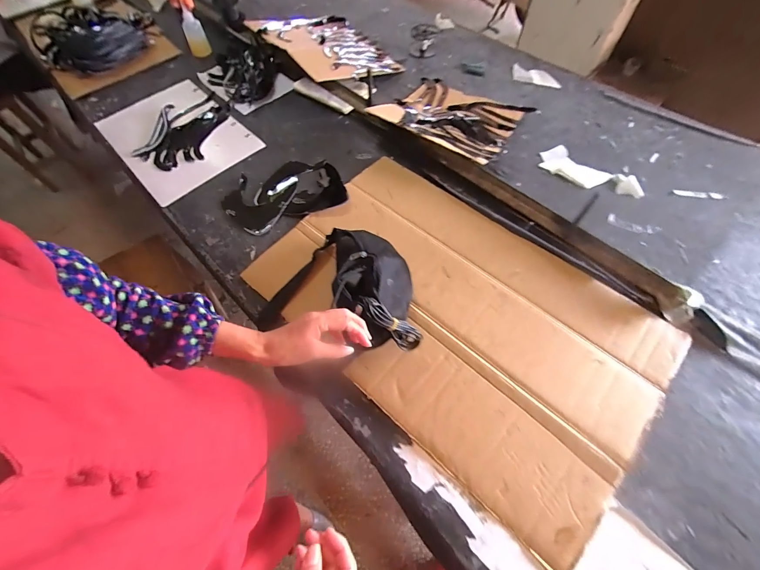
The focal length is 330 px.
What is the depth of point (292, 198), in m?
0.828
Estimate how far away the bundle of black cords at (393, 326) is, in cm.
56.7
